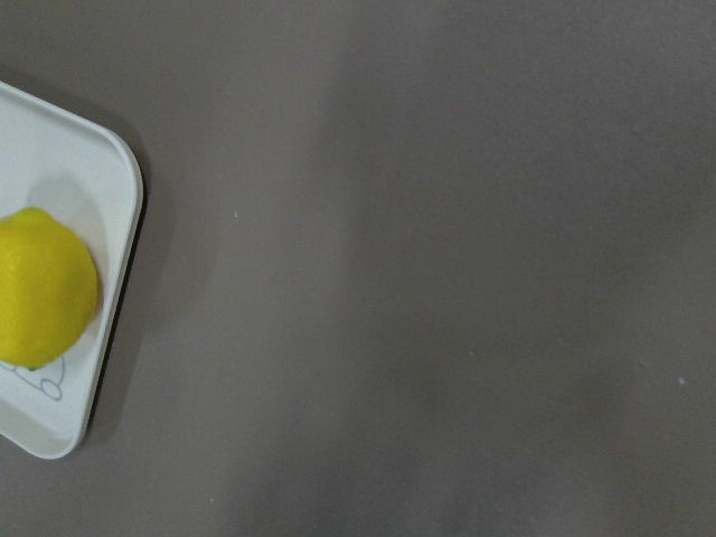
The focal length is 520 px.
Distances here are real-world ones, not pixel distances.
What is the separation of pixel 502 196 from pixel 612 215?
4.6cm

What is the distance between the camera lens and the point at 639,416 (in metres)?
0.23

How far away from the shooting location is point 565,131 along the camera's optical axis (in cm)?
22.0

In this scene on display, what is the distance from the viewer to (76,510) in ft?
1.17

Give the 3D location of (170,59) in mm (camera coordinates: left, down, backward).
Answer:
(101, -110, -276)

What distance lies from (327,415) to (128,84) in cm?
21.3

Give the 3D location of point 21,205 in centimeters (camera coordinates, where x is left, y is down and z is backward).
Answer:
(21.3, -3.9, -32.5)

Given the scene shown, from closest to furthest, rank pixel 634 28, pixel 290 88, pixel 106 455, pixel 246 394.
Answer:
pixel 634 28 < pixel 290 88 < pixel 246 394 < pixel 106 455

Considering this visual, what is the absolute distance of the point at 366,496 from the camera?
0.28 m

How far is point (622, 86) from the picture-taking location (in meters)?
0.21

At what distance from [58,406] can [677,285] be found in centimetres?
36.9

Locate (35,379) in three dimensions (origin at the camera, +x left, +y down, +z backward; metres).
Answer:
(0.219, 0.076, -0.348)

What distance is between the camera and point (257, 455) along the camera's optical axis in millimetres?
300

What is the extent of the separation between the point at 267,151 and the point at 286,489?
190mm

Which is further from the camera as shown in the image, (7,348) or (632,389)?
(7,348)

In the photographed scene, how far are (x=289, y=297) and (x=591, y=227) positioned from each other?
151 mm

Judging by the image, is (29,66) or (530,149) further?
(29,66)

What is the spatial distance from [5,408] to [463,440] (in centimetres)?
31.7

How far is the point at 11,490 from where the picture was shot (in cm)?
37.6

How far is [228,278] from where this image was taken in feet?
0.94

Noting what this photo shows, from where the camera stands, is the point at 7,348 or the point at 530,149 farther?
the point at 7,348

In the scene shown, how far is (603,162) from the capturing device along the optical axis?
21.8 centimetres

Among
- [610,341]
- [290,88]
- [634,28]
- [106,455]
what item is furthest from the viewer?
[106,455]
